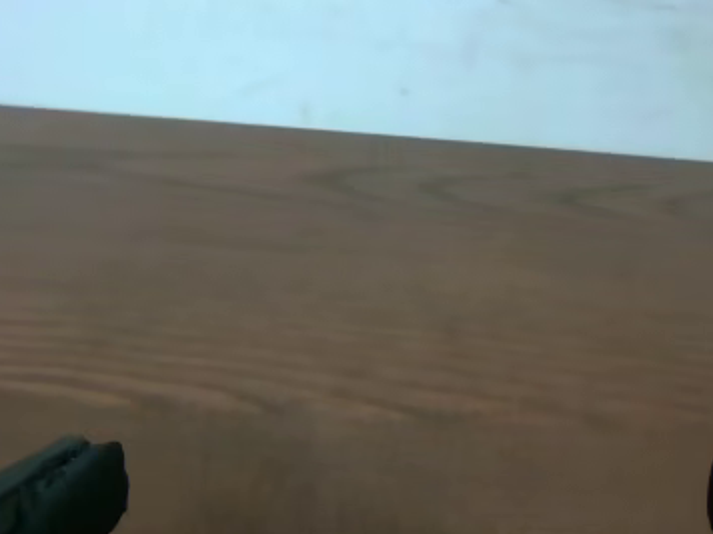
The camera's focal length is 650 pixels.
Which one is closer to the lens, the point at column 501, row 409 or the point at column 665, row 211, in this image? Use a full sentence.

From the camera's viewpoint, the closer of the point at column 501, row 409 and the point at column 665, row 211 is the point at column 501, row 409.

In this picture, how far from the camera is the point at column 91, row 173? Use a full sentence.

From the viewpoint of this photo, the point at column 91, row 173 is 20.6 inches away.

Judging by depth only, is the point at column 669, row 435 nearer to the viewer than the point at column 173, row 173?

yes

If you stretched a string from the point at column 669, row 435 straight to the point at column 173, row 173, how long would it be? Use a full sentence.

In the real scene, the point at column 669, row 435 and the point at column 173, row 173 are separated by 15.9 inches, point to point.

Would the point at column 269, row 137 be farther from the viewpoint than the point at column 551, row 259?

yes

